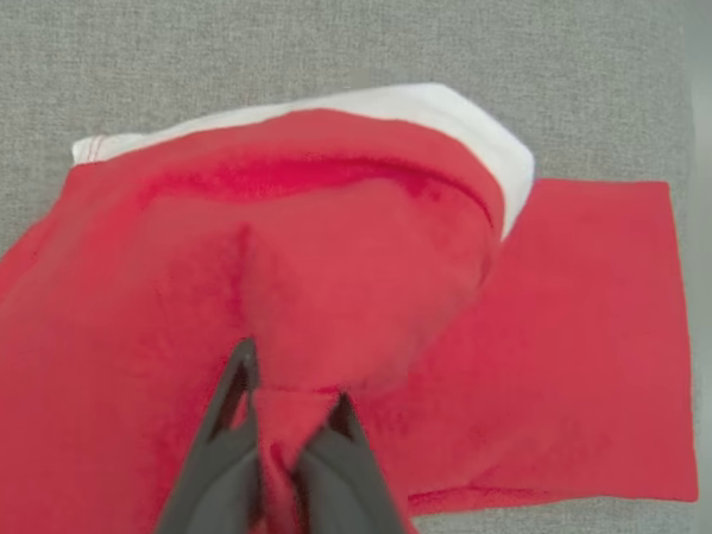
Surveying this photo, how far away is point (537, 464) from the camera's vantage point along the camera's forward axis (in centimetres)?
25.7

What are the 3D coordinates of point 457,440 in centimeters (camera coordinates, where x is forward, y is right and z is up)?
(24.8, 4.1, -7.2)

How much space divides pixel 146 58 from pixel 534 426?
22.7 centimetres

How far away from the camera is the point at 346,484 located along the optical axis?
0.072 metres

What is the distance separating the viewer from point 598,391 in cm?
26.6

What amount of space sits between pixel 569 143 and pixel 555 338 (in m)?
0.094

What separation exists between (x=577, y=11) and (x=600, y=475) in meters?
0.218

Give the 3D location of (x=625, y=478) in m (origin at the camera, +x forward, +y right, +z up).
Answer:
(0.265, 0.114, -0.091)

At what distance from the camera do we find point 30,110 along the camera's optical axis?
0.760 feet

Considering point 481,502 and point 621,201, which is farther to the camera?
point 621,201

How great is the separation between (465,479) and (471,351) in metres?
0.053

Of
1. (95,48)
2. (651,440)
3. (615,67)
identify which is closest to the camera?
(95,48)

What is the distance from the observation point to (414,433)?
0.244 meters

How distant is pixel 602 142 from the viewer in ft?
0.987

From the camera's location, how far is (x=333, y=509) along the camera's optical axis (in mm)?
69

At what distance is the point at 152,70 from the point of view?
0.811ft

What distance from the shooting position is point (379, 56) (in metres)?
0.276

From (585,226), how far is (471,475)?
0.396ft

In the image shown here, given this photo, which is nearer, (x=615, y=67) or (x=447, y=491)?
(x=447, y=491)

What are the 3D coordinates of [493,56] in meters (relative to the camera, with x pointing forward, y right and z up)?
(0.292, 0.062, 0.097)

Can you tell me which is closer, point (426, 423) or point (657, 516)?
point (426, 423)

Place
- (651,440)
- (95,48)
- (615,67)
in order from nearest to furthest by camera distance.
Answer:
1. (95,48)
2. (651,440)
3. (615,67)
